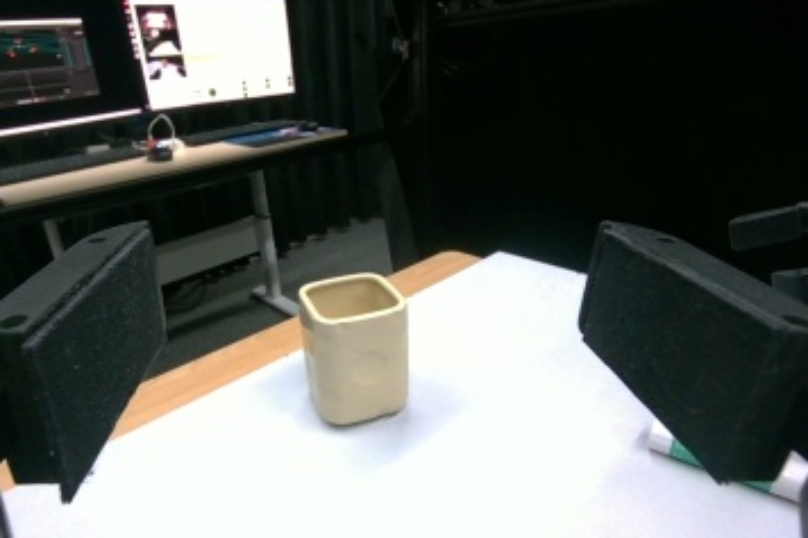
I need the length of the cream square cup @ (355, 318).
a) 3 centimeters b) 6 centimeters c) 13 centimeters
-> c) 13 centimeters
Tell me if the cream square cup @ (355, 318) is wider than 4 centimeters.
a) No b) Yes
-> b) Yes
